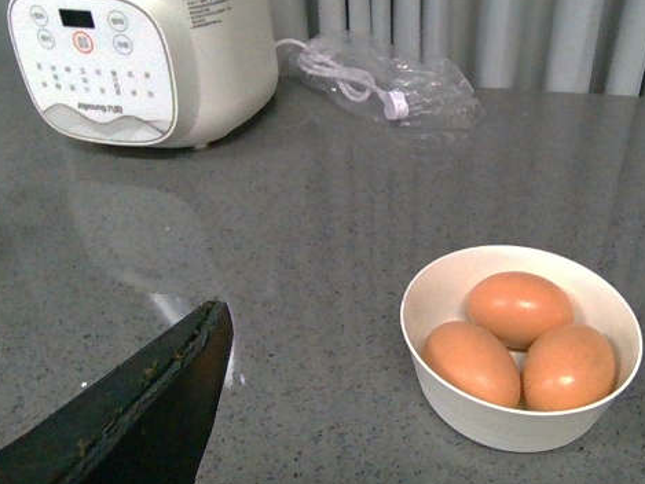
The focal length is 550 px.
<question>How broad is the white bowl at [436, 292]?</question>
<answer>Looks like 11.3 centimetres.</answer>
